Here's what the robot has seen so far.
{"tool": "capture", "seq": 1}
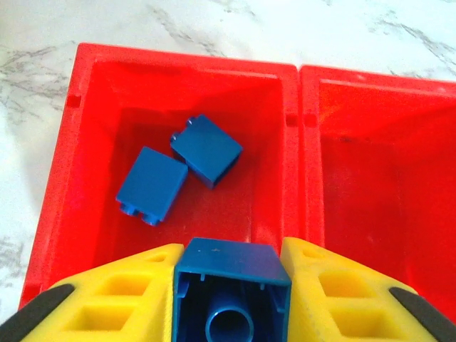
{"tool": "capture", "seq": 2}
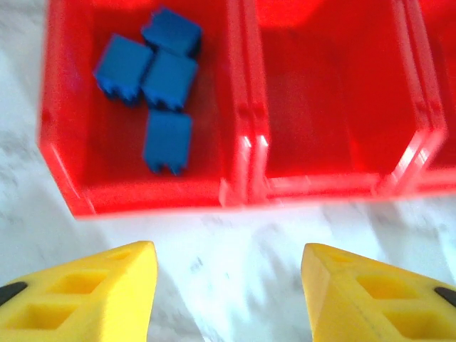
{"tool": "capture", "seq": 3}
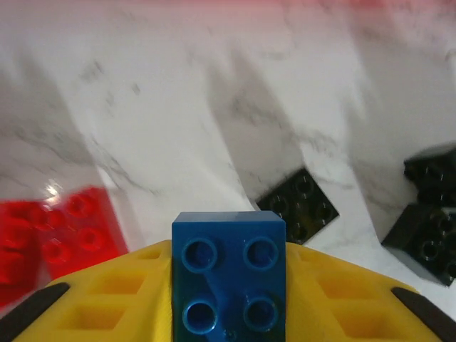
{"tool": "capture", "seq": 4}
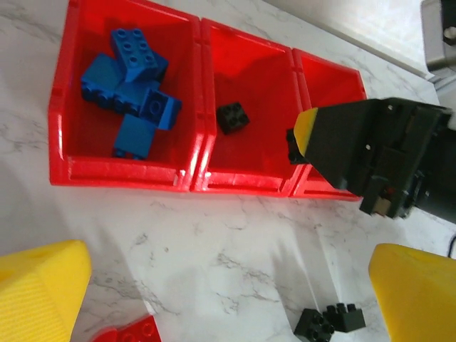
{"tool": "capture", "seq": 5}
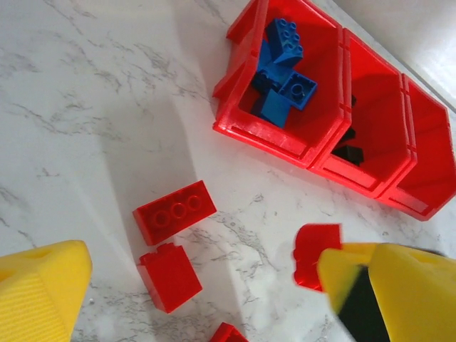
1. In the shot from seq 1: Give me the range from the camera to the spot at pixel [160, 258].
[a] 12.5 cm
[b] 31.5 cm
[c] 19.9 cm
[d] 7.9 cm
d
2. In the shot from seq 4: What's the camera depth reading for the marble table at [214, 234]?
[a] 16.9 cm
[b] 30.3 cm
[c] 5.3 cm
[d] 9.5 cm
b
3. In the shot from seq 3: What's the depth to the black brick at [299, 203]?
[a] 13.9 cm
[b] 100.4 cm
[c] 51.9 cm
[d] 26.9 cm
a
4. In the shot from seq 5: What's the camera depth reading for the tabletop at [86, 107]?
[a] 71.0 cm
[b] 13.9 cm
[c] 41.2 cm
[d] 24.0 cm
d
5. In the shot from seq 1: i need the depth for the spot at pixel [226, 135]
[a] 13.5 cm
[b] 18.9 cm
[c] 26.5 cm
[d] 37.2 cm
b
